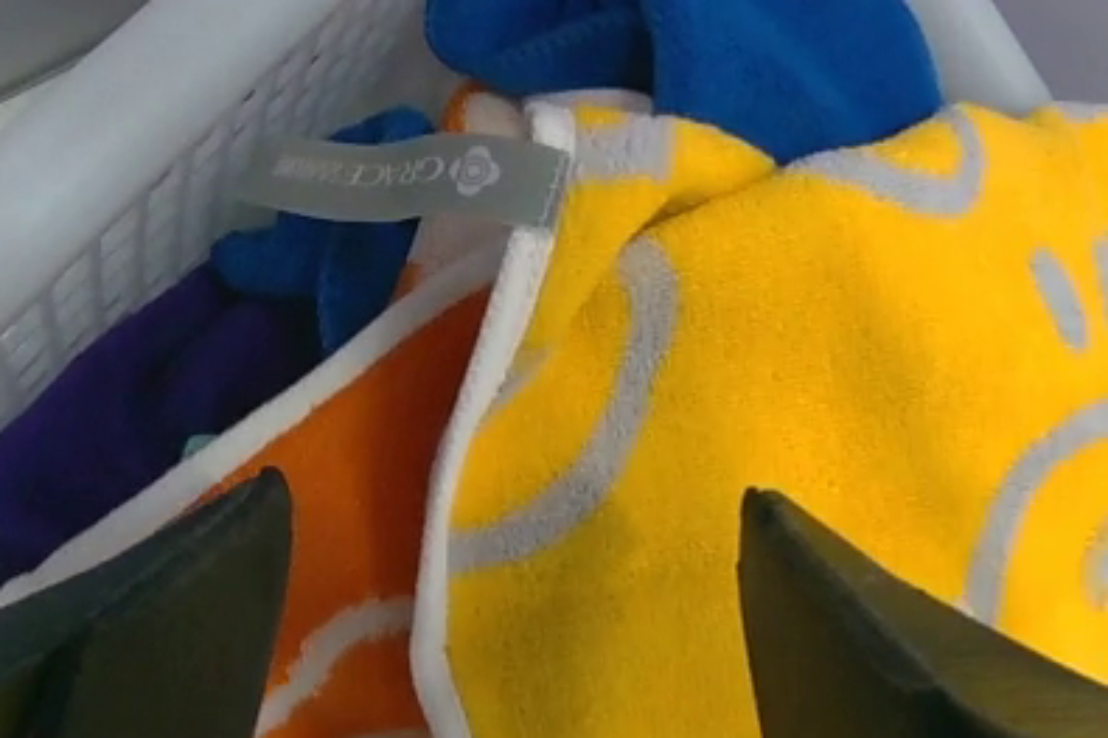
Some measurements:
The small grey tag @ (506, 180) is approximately 1.2 centimeters in width.
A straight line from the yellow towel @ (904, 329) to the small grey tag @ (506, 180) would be 7.8 centimeters long.
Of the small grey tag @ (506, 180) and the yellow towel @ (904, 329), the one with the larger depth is the yellow towel.
